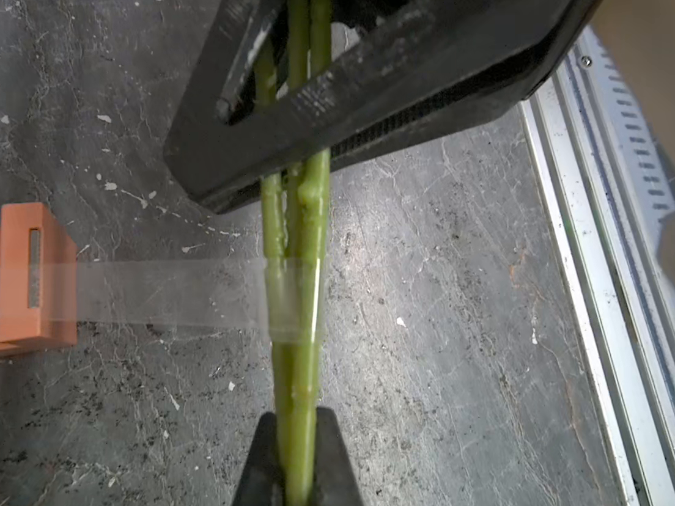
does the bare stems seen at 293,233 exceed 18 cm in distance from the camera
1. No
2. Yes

1. No

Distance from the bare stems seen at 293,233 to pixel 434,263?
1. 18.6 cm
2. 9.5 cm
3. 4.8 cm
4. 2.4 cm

1. 18.6 cm

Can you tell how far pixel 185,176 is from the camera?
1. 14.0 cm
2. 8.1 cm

2. 8.1 cm

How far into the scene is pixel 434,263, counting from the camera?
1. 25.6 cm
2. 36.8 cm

1. 25.6 cm

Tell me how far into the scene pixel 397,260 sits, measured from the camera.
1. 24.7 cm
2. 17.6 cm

1. 24.7 cm

